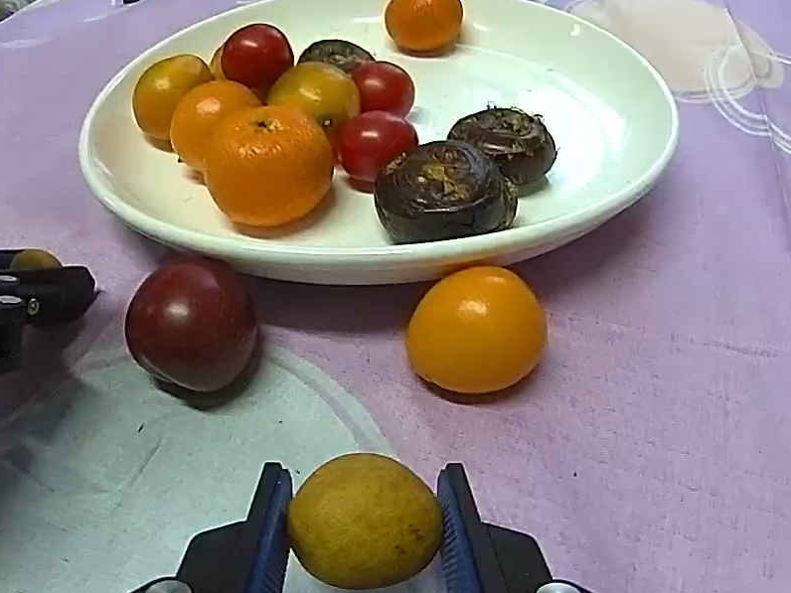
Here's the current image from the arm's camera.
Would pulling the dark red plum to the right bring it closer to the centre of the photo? Yes.
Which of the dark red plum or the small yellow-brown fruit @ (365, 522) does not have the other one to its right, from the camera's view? The small yellow-brown fruit.
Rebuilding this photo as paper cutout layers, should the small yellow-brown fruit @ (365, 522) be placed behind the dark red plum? No.
